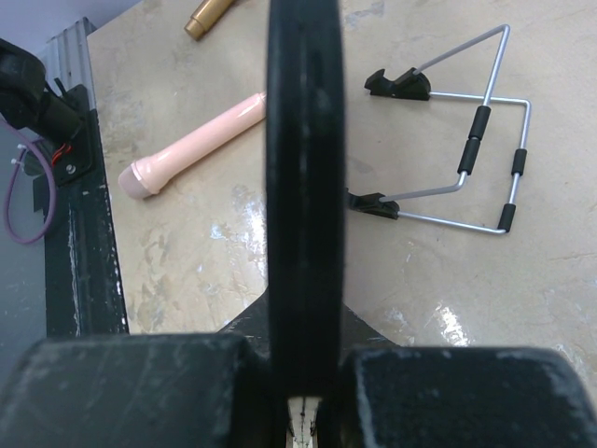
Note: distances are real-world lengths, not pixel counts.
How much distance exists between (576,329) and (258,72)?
1.552 feet

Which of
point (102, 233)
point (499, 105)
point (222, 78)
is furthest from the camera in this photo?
point (222, 78)

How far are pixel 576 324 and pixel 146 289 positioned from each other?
17.32 inches

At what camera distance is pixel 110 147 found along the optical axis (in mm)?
563

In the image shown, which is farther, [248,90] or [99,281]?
[248,90]

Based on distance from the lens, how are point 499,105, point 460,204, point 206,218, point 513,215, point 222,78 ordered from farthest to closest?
point 222,78
point 206,218
point 499,105
point 460,204
point 513,215

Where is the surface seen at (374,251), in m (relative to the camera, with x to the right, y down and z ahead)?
(0.069, 0.022, 0.371)

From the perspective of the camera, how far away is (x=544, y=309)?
307 millimetres

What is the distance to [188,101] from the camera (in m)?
0.54

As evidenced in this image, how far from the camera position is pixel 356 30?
19.18 inches

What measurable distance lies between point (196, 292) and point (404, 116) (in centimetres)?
31.2

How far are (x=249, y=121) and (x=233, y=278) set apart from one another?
199 mm

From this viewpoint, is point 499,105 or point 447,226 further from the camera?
point 499,105

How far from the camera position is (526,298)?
31.4 cm

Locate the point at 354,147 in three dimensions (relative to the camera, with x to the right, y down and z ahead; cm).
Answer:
(5.5, -9.4, 42.3)

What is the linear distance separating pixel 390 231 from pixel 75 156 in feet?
1.63

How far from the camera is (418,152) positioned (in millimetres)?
395

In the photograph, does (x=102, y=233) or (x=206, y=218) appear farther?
(x=102, y=233)

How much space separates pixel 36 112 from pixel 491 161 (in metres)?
0.59

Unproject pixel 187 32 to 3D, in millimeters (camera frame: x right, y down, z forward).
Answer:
(-189, -314, 578)

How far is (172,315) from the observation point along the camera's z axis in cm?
41.9

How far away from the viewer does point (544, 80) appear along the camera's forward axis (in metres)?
0.38

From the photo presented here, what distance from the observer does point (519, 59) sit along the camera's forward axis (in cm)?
39.7
